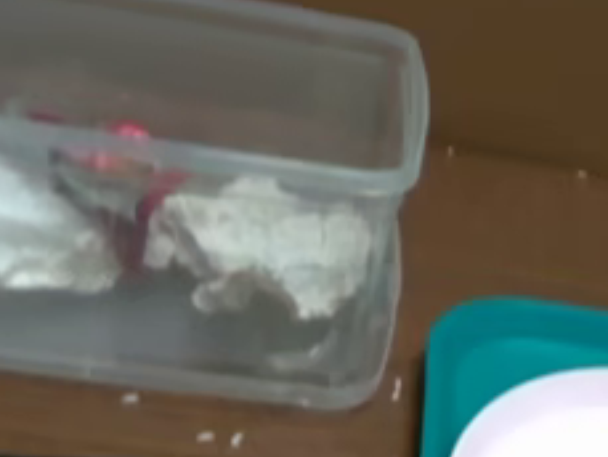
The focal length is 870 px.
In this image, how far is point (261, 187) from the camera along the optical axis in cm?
30.1

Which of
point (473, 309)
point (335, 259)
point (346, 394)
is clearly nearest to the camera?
point (335, 259)

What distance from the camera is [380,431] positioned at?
343 mm

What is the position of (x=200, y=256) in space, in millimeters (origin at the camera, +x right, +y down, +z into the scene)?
(-36, 11, 327)

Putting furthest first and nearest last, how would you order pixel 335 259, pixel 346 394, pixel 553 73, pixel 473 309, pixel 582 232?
pixel 553 73
pixel 582 232
pixel 473 309
pixel 346 394
pixel 335 259

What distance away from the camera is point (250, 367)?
1.159 ft

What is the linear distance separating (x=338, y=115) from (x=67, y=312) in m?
0.19

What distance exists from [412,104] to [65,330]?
6.41 inches

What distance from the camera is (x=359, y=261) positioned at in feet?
1.06

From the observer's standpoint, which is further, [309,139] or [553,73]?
[553,73]

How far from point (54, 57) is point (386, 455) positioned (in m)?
0.28

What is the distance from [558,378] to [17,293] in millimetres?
215

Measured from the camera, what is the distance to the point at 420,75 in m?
0.38

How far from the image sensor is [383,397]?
1.186 ft

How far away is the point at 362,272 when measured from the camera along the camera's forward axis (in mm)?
327

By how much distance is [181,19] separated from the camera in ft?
1.52

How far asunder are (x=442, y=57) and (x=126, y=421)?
344mm

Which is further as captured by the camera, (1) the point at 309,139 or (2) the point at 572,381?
(1) the point at 309,139

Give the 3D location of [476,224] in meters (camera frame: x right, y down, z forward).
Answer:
(0.104, -0.003, 0.511)

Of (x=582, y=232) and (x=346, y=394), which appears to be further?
(x=582, y=232)

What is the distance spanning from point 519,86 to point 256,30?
0.20 m

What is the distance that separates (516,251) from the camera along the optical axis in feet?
1.60

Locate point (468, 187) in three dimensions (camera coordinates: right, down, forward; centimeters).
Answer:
(10.7, -2.7, 55.4)
